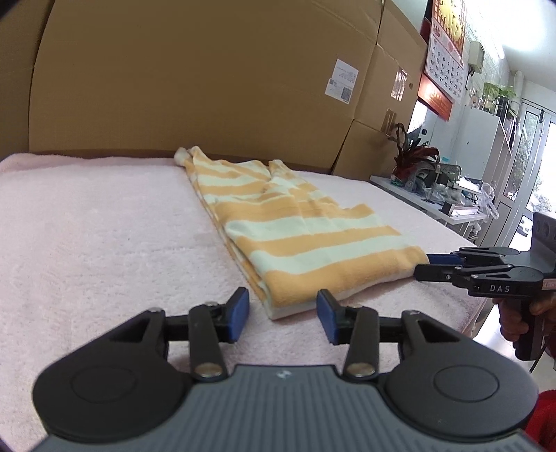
distance camera the point at (77,212)
Use m.

Approximately 0.198 m.

distance camera the point at (121,114)
Use m.

Approximately 0.320 m.

distance camera the point at (363,235)
Use m.

Approximately 0.248 m.

distance camera the point at (487,122)
Use m.

Approximately 0.878 m.

